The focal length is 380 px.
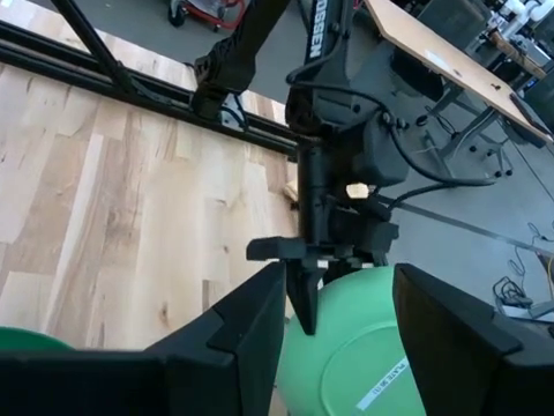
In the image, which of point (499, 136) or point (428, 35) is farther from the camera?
point (499, 136)

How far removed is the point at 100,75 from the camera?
0.674 m

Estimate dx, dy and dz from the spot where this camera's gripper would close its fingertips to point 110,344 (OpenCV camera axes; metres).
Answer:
(-0.211, 0.139, 0.334)

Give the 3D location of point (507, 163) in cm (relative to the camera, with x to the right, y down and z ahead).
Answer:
(267.4, -51.7, 409.9)

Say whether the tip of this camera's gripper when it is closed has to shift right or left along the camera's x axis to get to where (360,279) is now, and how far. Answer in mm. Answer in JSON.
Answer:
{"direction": "right", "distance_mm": 69}

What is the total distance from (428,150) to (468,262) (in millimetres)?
1202

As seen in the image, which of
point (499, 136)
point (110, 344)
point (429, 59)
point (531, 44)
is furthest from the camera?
point (499, 136)

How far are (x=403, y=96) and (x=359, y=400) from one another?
11.633 feet

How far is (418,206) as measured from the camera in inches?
104.22

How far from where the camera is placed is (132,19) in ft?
7.442

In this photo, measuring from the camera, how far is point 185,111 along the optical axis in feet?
2.373

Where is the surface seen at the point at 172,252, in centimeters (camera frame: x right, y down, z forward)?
(-15.0, 6.5, 55.2)

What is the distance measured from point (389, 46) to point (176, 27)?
4.702 feet

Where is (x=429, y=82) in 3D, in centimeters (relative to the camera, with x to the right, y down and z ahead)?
(120.9, -99.0, 284.6)

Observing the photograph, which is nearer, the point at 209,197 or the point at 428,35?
the point at 209,197

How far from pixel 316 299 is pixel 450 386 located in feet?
1.043

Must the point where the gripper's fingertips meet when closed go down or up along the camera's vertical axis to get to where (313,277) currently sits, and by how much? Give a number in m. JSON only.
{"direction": "down", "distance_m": 0.053}

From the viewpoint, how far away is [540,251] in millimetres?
3240

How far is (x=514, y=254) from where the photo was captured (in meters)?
2.932

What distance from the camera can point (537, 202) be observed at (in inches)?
155.36

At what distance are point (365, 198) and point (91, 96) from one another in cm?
52.3

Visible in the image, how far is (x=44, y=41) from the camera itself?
64.9 centimetres

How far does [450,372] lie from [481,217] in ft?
11.195

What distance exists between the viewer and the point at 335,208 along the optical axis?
396 millimetres

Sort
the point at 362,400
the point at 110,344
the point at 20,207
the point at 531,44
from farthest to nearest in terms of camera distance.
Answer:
1. the point at 531,44
2. the point at 20,207
3. the point at 110,344
4. the point at 362,400

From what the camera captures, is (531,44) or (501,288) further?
(531,44)

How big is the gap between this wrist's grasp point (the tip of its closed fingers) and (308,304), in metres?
0.282
